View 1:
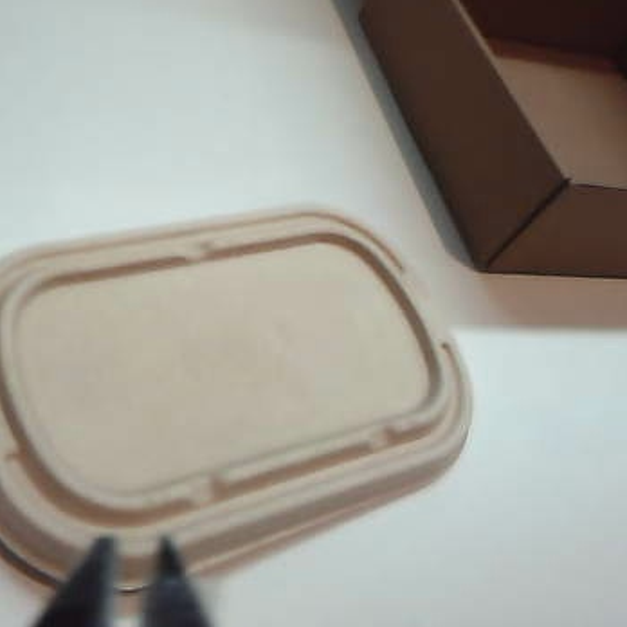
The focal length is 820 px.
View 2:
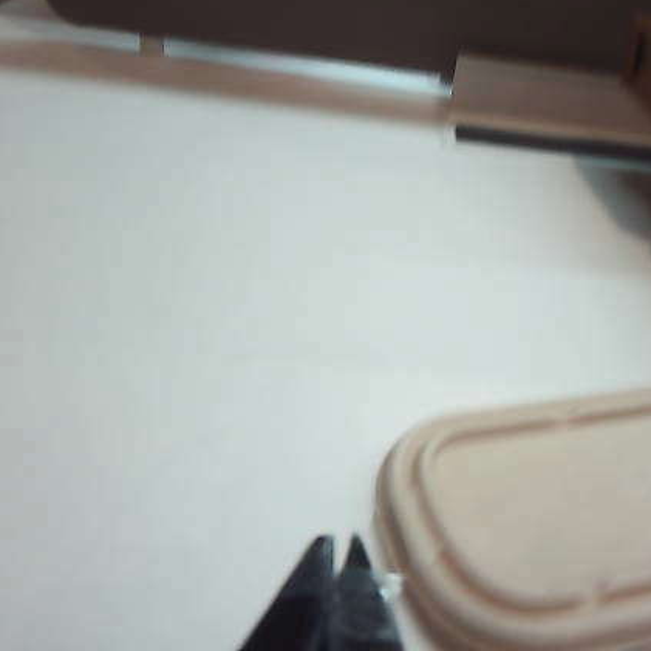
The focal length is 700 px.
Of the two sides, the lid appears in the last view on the right.
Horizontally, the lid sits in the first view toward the left.
